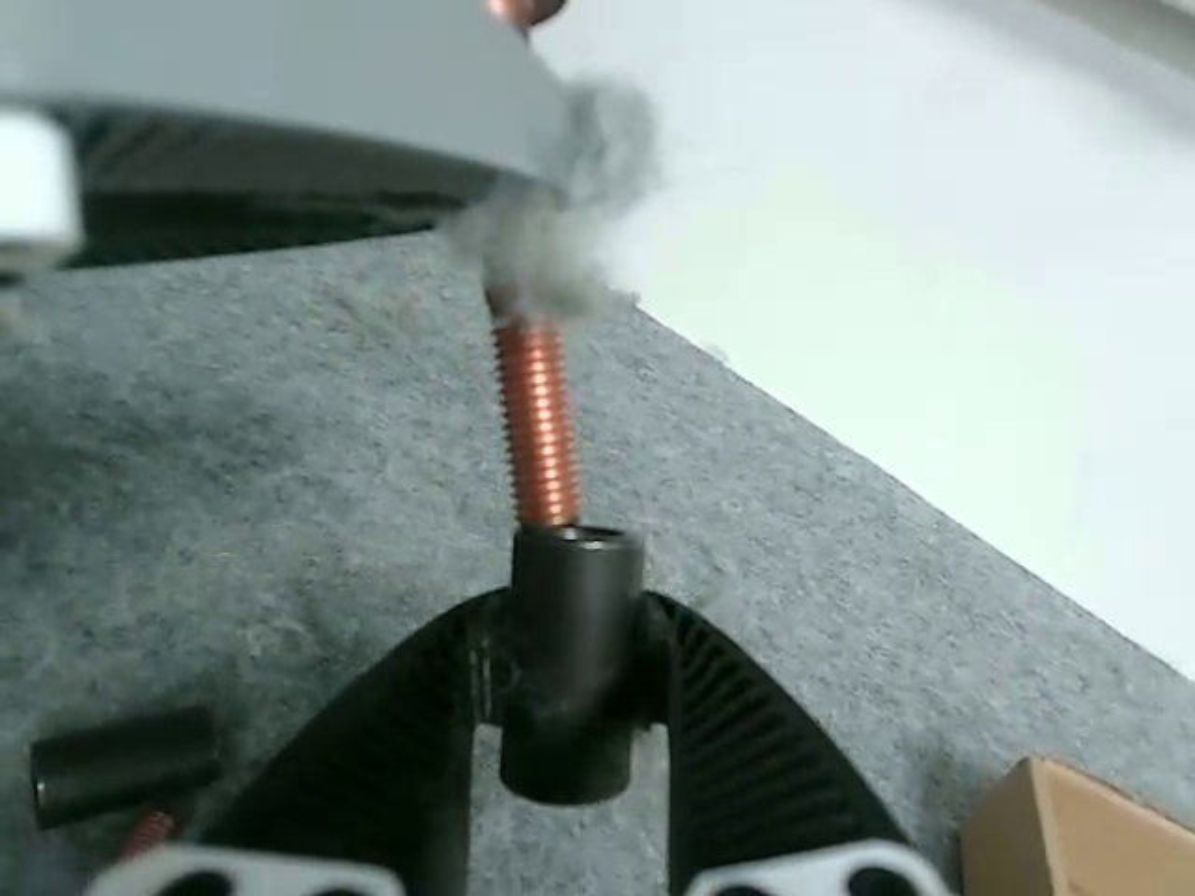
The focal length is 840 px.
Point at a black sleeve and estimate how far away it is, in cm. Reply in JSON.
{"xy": [570, 596], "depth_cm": 10.9}
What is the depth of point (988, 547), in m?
0.441
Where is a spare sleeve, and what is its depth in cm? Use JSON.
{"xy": [124, 760], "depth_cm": 17.7}
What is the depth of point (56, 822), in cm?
16.7
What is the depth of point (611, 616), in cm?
11.0
